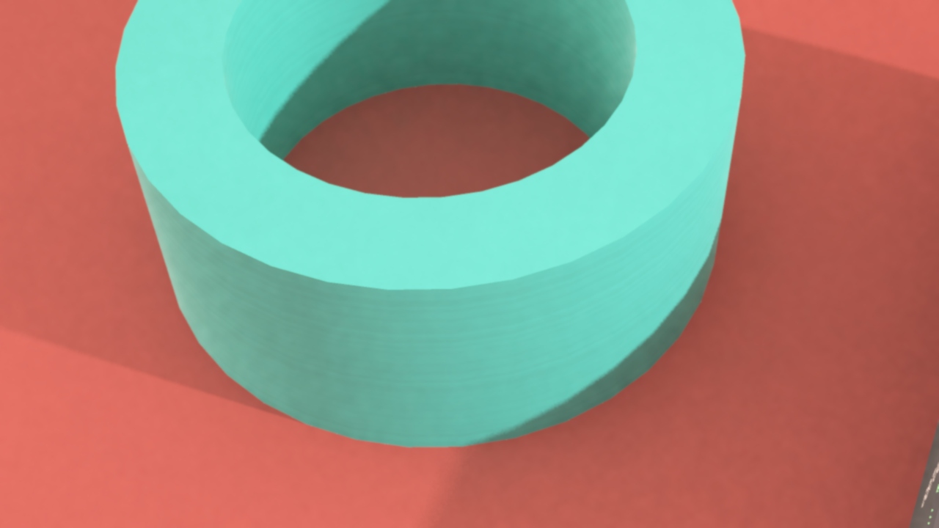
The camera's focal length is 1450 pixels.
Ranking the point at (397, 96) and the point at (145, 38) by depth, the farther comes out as the point at (397, 96).
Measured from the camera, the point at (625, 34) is 0.28 m away.
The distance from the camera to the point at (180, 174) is 0.25 m.
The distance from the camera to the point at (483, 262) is 0.23 m.
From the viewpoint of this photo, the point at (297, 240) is 0.24 m away.
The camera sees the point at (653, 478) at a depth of 0.26 m.
